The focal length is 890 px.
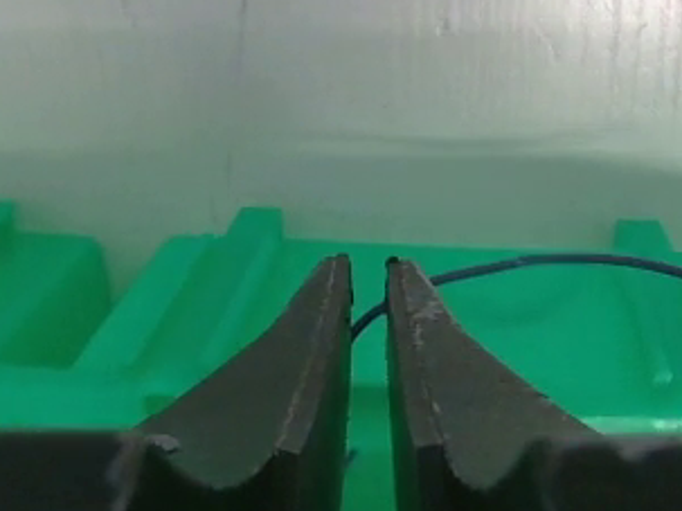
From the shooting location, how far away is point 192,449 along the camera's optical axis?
75 millimetres

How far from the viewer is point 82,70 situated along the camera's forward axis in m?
0.211

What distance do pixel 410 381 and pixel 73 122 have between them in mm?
151

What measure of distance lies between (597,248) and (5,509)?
19.1cm

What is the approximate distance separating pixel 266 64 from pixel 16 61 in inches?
2.46

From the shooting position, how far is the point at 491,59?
0.632ft

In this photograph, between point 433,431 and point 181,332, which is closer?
point 433,431

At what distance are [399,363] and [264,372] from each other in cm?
1.5

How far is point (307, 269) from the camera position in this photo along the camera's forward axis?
0.681 ft

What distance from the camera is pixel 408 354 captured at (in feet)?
0.332

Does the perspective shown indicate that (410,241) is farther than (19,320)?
Yes

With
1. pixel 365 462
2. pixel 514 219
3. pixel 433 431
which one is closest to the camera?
pixel 433 431

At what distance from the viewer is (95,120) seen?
21.6 cm

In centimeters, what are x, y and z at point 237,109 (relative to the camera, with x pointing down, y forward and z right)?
(-3.5, 20.8, -2.4)

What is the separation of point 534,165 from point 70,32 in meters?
0.113

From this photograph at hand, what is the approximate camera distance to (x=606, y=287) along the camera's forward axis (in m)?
0.188

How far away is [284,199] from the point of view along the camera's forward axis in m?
0.217

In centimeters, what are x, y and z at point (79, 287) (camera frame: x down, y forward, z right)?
(0.7, 22.0, -6.4)

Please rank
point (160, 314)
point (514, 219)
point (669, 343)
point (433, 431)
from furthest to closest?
point (514, 219) → point (160, 314) → point (669, 343) → point (433, 431)

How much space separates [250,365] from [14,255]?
0.470 feet

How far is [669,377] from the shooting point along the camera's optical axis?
158 mm

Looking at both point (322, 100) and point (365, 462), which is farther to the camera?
point (365, 462)

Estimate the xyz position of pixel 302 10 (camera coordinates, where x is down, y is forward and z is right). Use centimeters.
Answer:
(-5.5, 19.5, -0.9)
